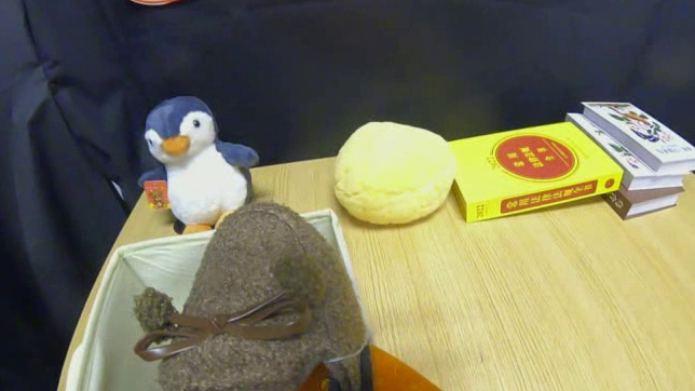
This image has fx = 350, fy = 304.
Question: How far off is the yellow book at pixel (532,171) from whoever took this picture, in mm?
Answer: 473 millimetres or so.

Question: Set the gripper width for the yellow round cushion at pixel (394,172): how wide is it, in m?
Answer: Something like 0.159 metres.

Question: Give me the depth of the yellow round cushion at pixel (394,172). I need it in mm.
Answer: The camera is 418 millimetres from the yellow round cushion at pixel (394,172).

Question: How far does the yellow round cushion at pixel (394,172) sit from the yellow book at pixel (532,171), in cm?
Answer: 22.2 centimetres

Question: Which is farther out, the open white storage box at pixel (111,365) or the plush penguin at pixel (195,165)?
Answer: The plush penguin.

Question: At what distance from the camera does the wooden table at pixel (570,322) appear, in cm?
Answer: The depth is 32.0 centimetres.

